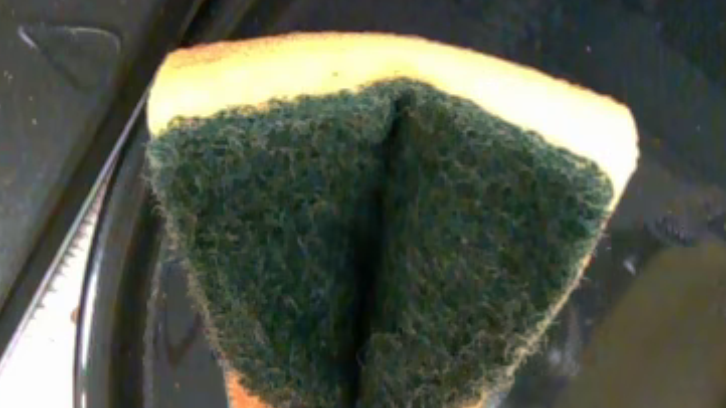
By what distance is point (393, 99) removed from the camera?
0.069 meters

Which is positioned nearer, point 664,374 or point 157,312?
point 157,312

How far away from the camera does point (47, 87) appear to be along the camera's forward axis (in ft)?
0.536

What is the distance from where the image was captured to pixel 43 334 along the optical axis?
7.12 inches

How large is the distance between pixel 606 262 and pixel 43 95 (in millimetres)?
178

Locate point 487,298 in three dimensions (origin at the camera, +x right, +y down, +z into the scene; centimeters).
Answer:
(1.3, 1.0, 7.0)

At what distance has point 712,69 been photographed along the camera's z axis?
0.694 feet

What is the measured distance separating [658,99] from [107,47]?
16.6 cm

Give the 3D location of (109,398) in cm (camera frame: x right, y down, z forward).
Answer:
(-6.8, 5.3, 17.6)

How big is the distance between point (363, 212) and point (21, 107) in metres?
0.129

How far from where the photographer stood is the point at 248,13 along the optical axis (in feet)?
0.540

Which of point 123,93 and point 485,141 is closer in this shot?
point 485,141

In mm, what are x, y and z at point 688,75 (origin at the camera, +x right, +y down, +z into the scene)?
(105, -42, 210)

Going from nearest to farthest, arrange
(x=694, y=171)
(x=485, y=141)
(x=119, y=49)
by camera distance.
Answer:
(x=485, y=141), (x=119, y=49), (x=694, y=171)

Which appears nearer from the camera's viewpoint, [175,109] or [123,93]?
[175,109]

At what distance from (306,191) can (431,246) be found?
0.014 m

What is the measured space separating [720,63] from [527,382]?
12.3 cm

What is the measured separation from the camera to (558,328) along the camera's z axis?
22.0cm

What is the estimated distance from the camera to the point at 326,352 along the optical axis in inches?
2.86

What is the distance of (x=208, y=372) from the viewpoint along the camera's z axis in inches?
7.61

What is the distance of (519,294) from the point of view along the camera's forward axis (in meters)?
0.070

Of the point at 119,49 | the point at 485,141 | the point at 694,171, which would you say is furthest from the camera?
the point at 694,171

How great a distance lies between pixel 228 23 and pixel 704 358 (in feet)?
0.670
